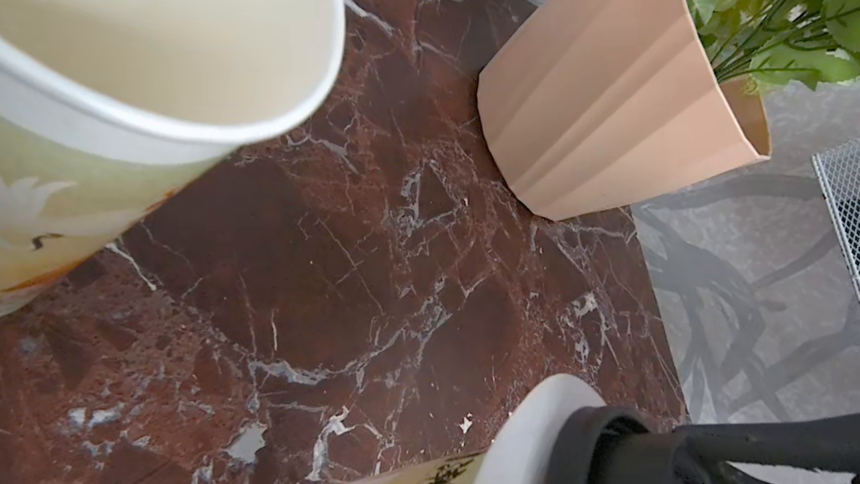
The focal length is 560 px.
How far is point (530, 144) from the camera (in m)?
0.456
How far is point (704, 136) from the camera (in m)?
0.390
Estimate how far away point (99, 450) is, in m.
0.220
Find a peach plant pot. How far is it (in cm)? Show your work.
Pixel: (610, 115)
Edge pixels: (481, 120), (697, 34)
Apparent size = √((697 − 481)² + (120 − 34)²) = 232 px
Actual size ≈ 17.7 cm
Depth = focal length × actual size / apparent size = 560 × 17.7 / 232 = 42.7 cm
